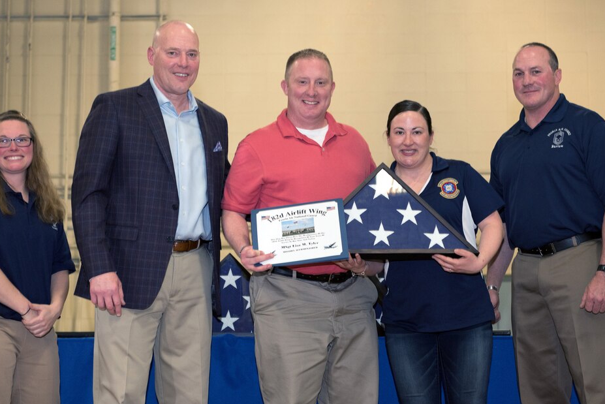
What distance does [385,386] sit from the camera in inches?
115

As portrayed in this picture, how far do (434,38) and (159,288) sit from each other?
5191 mm

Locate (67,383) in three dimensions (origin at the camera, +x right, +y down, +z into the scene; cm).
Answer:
(-106, 82, 291)

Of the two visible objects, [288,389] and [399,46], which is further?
[399,46]

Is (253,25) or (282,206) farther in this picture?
(253,25)

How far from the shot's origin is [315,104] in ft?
8.53

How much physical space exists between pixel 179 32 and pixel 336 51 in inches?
174

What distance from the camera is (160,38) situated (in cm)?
261

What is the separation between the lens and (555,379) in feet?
9.02

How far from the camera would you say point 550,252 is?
270 centimetres

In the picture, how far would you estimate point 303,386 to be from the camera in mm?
2426

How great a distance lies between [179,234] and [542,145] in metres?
1.57

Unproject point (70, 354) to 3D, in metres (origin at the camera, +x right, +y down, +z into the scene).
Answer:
(-1.05, 0.69, 2.93)

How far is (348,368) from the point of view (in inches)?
98.6

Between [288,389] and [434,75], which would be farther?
[434,75]

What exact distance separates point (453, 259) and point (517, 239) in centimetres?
58

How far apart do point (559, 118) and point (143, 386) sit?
2.03 m

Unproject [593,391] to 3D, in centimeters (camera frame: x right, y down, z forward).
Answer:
(114, 75, 257)

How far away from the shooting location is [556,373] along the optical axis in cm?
275

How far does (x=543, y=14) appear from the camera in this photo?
679 cm

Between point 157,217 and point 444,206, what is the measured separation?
1088 mm
